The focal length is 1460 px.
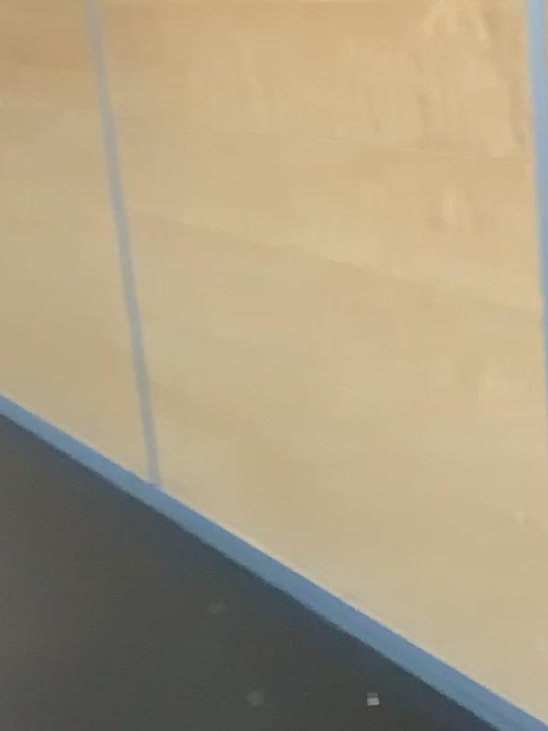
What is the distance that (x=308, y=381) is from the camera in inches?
117

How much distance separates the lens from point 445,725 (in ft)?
8.84

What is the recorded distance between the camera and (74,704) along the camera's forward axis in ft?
9.58

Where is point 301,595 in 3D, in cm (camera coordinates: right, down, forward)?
(6, 51, 324)

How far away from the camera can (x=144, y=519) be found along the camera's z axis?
3864mm

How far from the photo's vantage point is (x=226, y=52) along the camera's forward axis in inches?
117

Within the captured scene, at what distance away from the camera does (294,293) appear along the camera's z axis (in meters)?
2.95

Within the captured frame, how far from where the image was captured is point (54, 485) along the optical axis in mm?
4191

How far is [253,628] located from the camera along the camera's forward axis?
10.4 ft

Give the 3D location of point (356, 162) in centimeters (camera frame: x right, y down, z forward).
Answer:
(15, -37, 265)

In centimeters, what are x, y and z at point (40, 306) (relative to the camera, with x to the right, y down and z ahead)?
(-68, -17, 425)

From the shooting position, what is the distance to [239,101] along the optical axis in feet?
9.75
